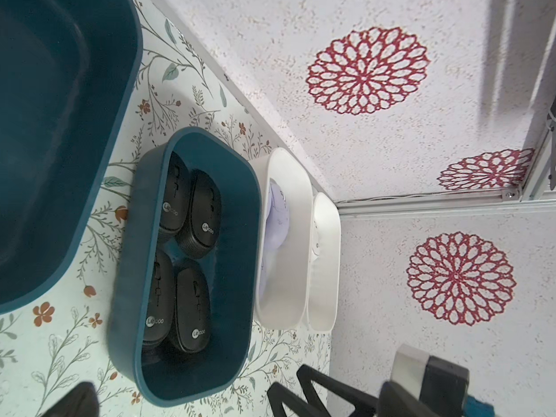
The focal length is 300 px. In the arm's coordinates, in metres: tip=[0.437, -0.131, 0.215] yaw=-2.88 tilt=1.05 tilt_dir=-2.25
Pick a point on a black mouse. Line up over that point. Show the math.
Black mouse: pixel (199, 233)
Spot straight below the gripper: (10, 315)
Gap right in the image ≈ 0.171 m
Gap up in the image ≈ 0.062 m
Image right, in the arm's axes = (cos(yaw), sin(yaw)) = (cos(-2.88), sin(-2.88)) = (-0.966, -0.259)
Image up, in the arm's axes = (-sin(yaw), cos(yaw)) = (0.259, -0.966)
Move = gap right × image right + gap up × image up = 0.171 × (-0.966, -0.259) + 0.062 × (0.259, -0.966) = (-0.149, -0.104) m
Target = tip + move = (0.437, -0.131) + (-0.149, -0.104) = (0.288, -0.235) m
Length of the move = √((-0.149)² + (-0.104)²) = 0.182 m
Already lined up (within 0.02 m)? 0.182 ≥ 0.02, so no
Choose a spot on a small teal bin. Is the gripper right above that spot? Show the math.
Small teal bin: pixel (172, 380)
Spot straight below the gripper: (10, 315)
Gap right in the image ≈ 0.134 m
Gap up in the image ≈ -0.081 m
Image right, in the arm's axes = (cos(yaw), sin(yaw)) = (cos(-2.88), sin(-2.88)) = (-0.966, -0.259)
Image up, in the arm's axes = (-sin(yaw), cos(yaw)) = (0.259, -0.966)
Move = gap right × image right + gap up × image up = 0.134 × (-0.966, -0.259) + (-0.081) × (0.259, -0.966) = (-0.150, 0.044) m
Target = tip + move = (0.437, -0.131) + (-0.150, 0.044) = (0.287, -0.087) m
Length of the move = √((-0.150)² + 0.044²) = 0.156 m
Lined up (within 0.02 m)? 0.156 ≥ 0.02, so no
